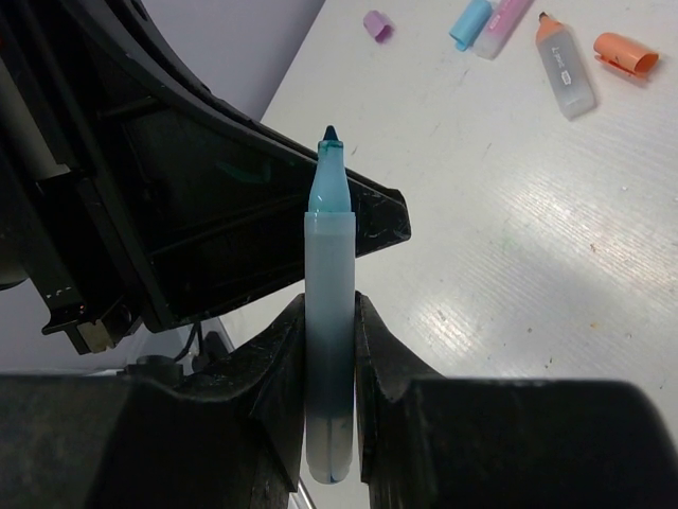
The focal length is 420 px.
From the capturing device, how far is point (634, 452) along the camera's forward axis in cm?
2.9

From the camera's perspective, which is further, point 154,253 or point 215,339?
point 215,339

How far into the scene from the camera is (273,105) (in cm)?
62.6

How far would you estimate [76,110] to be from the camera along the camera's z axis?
3.92 inches

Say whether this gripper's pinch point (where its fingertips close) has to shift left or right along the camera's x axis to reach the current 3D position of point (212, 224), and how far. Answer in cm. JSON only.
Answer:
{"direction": "left", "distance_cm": 3.4}

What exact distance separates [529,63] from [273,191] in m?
0.33

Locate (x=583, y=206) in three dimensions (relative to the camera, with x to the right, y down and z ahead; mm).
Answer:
(177, -35, 310)

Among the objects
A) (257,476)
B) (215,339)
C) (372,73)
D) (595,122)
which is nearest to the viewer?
(257,476)

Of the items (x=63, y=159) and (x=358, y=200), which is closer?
(x=63, y=159)

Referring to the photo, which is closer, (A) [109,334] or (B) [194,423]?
(B) [194,423]

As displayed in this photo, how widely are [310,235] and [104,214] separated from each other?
5.4cm

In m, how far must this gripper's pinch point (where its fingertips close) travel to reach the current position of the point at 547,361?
0.23

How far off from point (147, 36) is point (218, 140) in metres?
0.05

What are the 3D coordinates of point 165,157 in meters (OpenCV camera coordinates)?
(-0.050, -0.026, 0.114)

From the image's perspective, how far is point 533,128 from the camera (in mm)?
347

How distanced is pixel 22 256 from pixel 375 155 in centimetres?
39.4

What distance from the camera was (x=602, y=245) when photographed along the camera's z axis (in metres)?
0.30

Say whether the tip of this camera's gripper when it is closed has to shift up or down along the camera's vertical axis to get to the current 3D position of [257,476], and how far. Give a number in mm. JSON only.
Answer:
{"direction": "down", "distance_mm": 17}

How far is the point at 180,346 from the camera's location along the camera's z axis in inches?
25.79

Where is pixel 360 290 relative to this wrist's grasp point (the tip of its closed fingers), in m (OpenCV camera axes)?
(0.020, 0.021, 0.292)

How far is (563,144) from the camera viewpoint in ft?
1.08

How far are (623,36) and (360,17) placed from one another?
320 mm

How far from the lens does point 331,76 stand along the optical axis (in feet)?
1.79

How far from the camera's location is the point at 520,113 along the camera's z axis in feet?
1.17

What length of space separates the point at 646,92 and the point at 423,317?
24.4 centimetres

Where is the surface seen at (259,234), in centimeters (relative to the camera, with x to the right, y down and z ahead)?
(-2.7, -0.5, 12.7)

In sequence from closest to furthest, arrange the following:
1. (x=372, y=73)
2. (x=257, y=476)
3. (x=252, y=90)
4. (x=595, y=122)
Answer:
(x=257, y=476) → (x=595, y=122) → (x=372, y=73) → (x=252, y=90)
